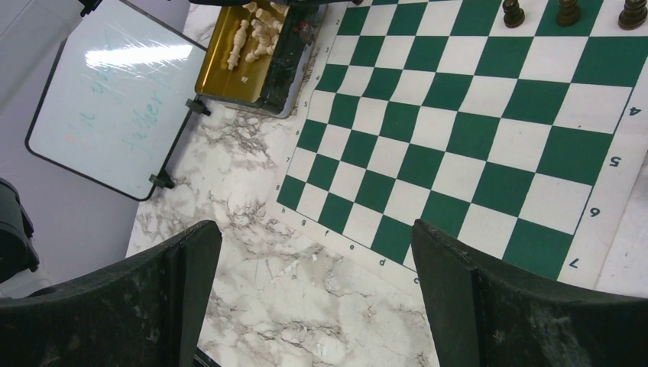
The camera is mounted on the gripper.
**how much distance between gripper fingers and the dark turned pawn at <568, 17>
I need it in meters.**
0.264 m

